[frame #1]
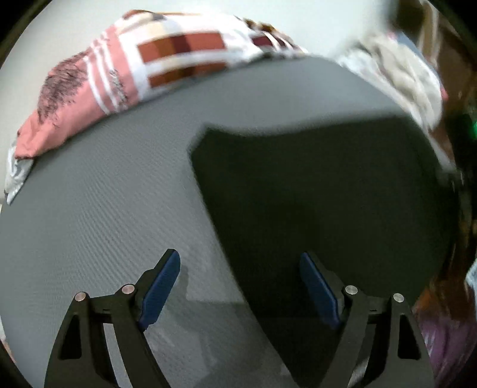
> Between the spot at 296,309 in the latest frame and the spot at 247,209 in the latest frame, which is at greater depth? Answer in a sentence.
The spot at 247,209 in the latest frame is further.
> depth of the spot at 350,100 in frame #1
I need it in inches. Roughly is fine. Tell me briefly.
Depth: 11 inches.
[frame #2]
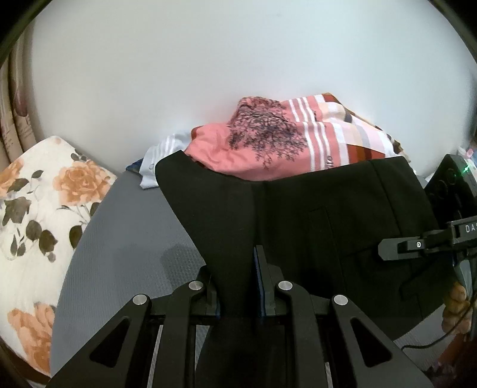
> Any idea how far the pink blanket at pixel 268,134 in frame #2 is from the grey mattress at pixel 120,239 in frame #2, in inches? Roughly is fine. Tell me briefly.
About 14 inches, straight-line.
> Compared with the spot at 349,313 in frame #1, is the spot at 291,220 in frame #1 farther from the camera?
yes
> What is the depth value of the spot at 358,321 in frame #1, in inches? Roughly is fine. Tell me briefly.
Depth: 2 inches.
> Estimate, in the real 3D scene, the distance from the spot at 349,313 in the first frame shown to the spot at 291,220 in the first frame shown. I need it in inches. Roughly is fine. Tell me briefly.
About 4 inches.
